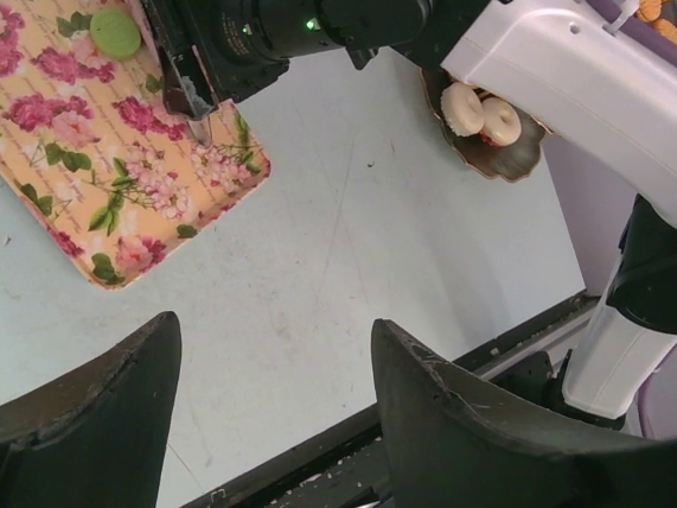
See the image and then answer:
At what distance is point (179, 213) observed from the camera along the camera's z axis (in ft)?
1.48

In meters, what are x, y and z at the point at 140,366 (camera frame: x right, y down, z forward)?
(-0.042, 0.024, 0.103)

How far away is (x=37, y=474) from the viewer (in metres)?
0.06

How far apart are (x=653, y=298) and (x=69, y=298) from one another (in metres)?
0.41

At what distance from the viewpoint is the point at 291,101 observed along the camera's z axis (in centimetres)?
55.5

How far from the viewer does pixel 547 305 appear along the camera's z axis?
2.541 feet

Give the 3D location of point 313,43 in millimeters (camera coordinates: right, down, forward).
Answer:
(-16, -129, 315)

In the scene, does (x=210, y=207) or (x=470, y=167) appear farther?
(x=470, y=167)

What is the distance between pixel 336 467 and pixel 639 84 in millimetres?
406

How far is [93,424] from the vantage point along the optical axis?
0.08m

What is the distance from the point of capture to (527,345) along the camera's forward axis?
72.8 centimetres

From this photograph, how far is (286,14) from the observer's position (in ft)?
1.02

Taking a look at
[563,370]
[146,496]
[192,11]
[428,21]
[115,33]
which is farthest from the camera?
[563,370]

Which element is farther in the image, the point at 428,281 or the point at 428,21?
the point at 428,281

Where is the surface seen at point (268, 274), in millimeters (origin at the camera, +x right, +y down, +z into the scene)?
(-70, 21, 499)

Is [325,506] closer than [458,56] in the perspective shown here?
No

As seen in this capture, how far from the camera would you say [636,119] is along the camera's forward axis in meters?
0.28

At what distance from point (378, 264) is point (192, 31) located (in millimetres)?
325

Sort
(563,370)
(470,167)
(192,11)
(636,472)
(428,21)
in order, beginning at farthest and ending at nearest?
(470,167) → (563,370) → (192,11) → (428,21) → (636,472)

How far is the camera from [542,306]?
766 millimetres

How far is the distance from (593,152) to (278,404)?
33.3cm

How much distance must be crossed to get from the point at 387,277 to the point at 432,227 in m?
0.10

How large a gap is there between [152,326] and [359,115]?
0.53 meters
